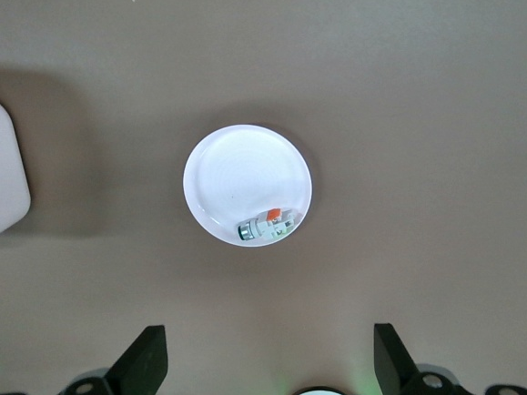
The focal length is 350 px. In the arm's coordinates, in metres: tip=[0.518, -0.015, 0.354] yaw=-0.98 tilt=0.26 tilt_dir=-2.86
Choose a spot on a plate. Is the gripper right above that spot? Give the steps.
Plate: pixel (246, 172)
Spot straight below the gripper: (303, 153)
Error right in the picture: about -0.082 m
Error up in the picture: about -0.027 m
Picture right, in the arm's axes = (cos(yaw), sin(yaw)) = (cos(-0.98), sin(-0.98)) = (0.557, -0.830)
Picture up, in the arm's axes = (-sin(yaw), cos(yaw)) = (0.830, 0.557)
Move = error right * picture right + error up * picture up = -0.082 * (0.557, -0.830) + (-0.027) * (0.830, 0.557) = (-0.068, 0.053) m
Target = tip + move = (0.518, -0.015) + (-0.068, 0.053) = (0.450, 0.038) m
Length of the move = sqrt((-0.068)^2 + 0.053^2) = 0.086 m
Lined up (within 0.02 m)? 0.086 >= 0.02, so no
